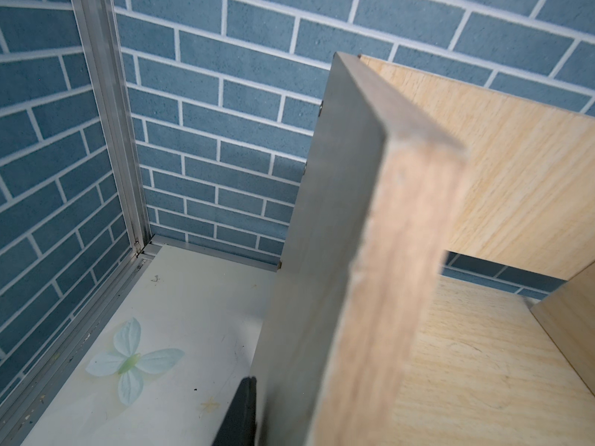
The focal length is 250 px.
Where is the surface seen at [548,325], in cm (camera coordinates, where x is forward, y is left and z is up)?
(19.2, -18.2, -7.0)

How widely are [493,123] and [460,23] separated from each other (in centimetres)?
24.2

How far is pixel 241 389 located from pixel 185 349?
32.9 cm

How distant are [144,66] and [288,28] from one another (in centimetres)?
21.2

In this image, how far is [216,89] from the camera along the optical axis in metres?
0.363

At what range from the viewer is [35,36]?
0.846 feet

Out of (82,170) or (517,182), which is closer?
(517,182)

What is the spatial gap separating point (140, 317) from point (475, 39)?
22.41 inches

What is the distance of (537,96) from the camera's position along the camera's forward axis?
1.106 feet

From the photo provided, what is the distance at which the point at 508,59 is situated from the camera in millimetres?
319

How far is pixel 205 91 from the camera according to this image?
0.365 meters

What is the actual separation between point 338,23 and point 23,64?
1.153 ft

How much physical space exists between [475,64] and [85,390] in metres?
0.613

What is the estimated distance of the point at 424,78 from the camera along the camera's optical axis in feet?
0.459

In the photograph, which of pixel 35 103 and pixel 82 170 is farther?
pixel 82 170

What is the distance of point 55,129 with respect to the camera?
299 mm

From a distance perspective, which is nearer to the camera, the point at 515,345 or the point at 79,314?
the point at 515,345

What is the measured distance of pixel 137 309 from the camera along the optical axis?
1.252 ft

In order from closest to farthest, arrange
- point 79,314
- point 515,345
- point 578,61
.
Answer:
point 515,345
point 578,61
point 79,314

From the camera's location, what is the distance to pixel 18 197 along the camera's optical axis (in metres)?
0.267

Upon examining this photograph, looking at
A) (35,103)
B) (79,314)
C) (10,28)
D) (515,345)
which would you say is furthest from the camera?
(79,314)

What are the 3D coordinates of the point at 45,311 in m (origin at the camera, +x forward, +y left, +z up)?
(0.329, 0.362, -0.118)

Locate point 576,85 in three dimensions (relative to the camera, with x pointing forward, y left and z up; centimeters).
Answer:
(32.8, -33.1, 15.4)
